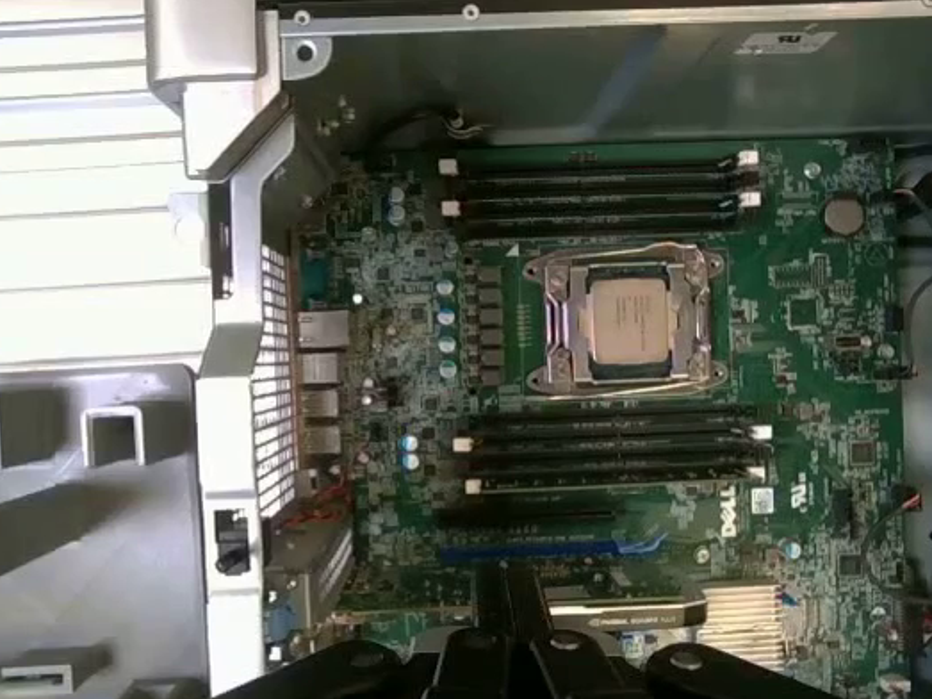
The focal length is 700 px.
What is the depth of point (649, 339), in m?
0.351
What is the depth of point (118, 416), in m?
0.337
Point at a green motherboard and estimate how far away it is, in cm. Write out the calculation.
Position in the image: (690, 482)
Edges: (339, 432), (900, 426)
Size in the image = sqrt((900 - 339)^2 + (432 - 426)^2) = 561 px
Physical size ≈ 28.6 cm
Distance = focal length * physical size / size in the image = 700 * 28.6 / 561 = 35.7 cm
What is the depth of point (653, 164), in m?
0.354
